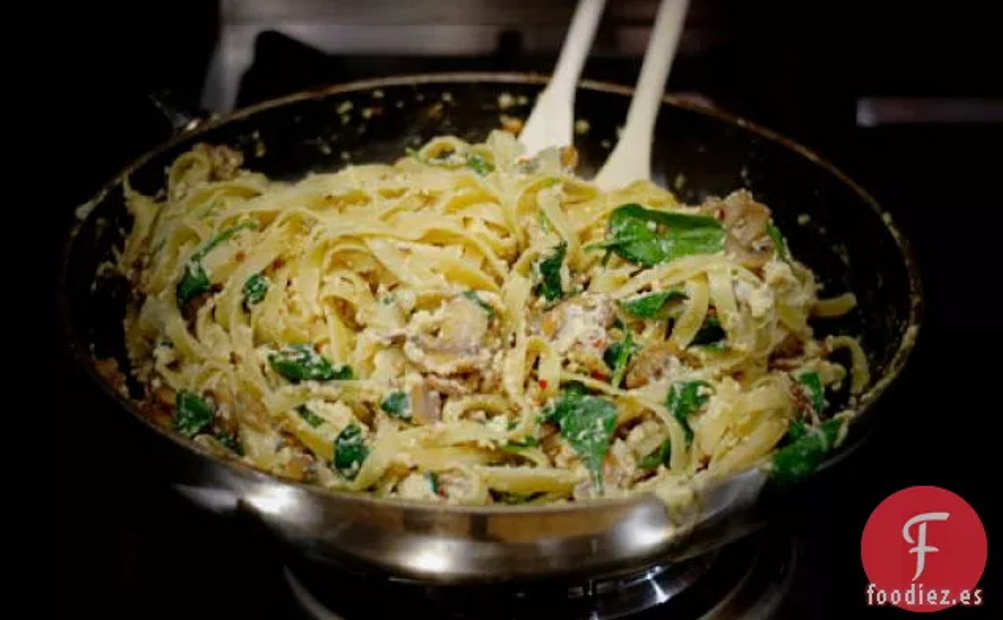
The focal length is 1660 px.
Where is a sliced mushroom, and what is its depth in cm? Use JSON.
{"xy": [450, 338], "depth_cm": 56.9}
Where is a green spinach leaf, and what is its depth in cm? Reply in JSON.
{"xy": [659, 235], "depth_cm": 61.8}
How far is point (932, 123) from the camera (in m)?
0.800
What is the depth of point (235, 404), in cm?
56.4
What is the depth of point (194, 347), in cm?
59.3
